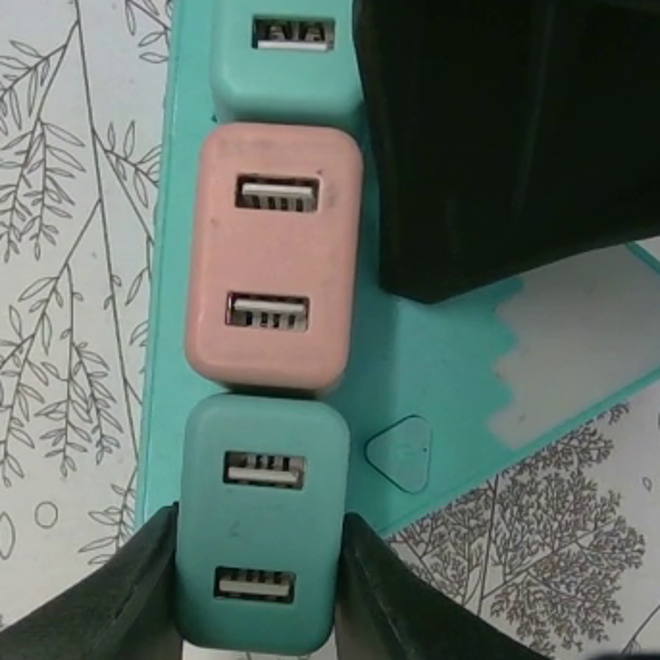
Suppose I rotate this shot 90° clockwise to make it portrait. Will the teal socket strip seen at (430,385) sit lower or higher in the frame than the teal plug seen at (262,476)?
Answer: Lower
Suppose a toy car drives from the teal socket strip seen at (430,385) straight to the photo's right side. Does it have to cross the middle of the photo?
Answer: No
